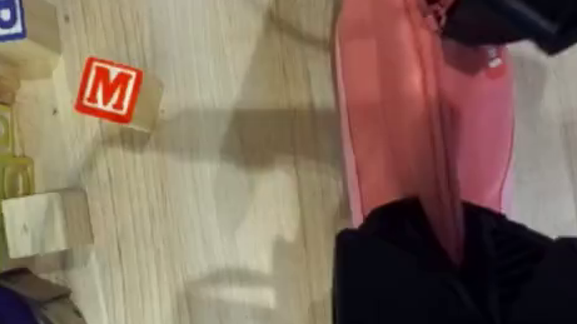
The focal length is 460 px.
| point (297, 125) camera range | 26.3cm. |
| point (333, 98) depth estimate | 26.2cm. |
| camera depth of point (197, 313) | 26.2cm. |
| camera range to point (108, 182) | 26.9cm. |
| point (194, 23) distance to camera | 27.0cm. |
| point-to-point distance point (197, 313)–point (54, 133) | 13.2cm. |
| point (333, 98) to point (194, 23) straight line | 9.1cm. |
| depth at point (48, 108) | 27.4cm. |
